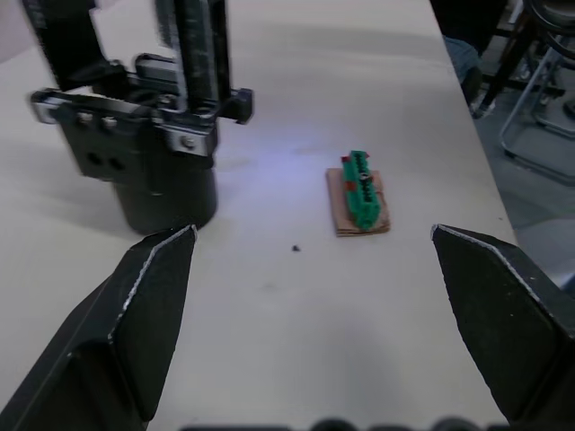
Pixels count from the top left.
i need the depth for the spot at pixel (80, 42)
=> 0.134 m.
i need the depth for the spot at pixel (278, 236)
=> 0.175 m.
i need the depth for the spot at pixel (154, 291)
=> 0.073 m.
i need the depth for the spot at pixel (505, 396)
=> 0.070 m.
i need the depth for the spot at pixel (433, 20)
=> 0.434 m.
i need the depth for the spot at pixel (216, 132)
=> 0.130 m.
